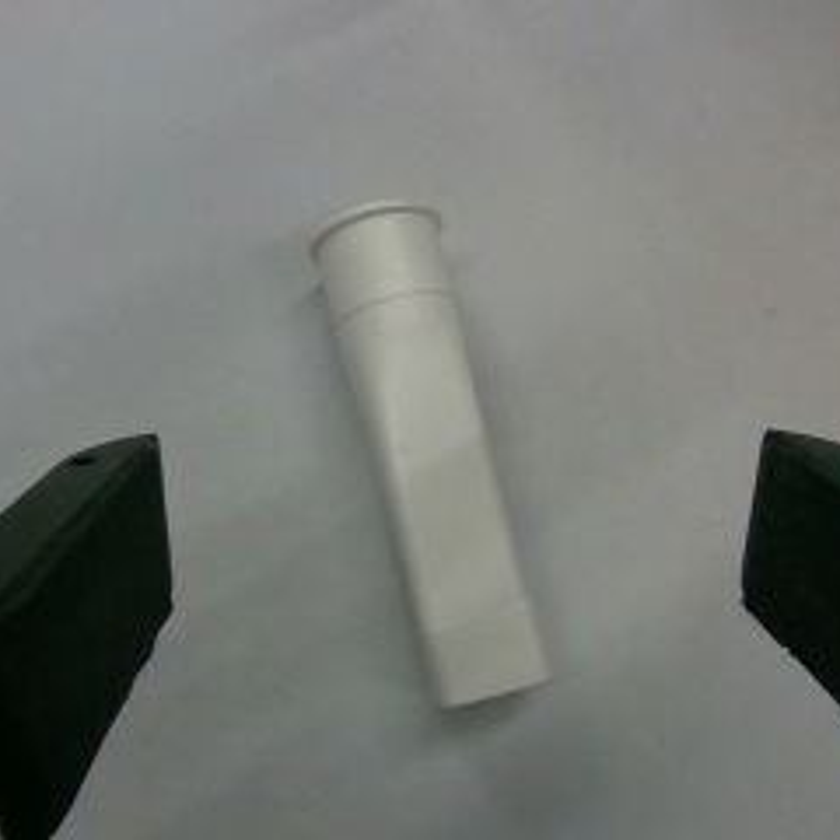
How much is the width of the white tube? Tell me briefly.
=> Something like 1.9 cm.
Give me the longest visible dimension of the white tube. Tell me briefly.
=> Approximately 8.9 cm.
